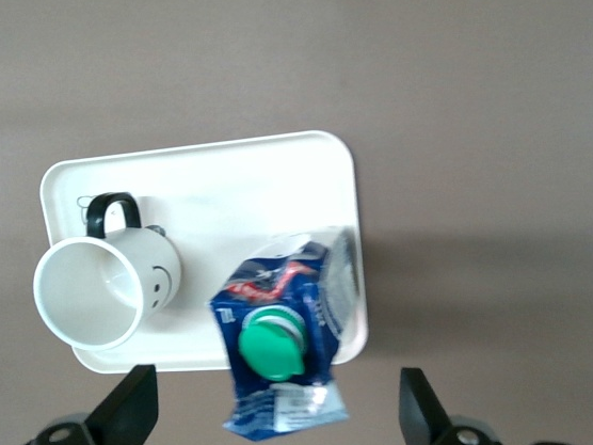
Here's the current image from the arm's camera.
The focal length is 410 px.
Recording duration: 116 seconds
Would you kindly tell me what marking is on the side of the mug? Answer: A simple dark face drawing
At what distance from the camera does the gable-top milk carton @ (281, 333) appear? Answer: Roughly 19.2 cm from the viewpoint.
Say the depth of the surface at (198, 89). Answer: I'd say 38.6 cm.
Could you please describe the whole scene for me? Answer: A white tray with rounded corners rests on a plain grey-brown surface, holding a white mug with a black handle and a blue carton with a green cap. Two dark gripper fingers are visible along the bottom edge, and a soft shadow falls to the right.
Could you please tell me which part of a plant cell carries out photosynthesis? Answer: Photosynthesis takes place in the chloroplasts.
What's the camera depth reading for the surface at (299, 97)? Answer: It's roughly 37.3 cm from the lens.
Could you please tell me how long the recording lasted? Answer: The recording lasted 116 seconds.
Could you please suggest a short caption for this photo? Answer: Mug and carton on a tray
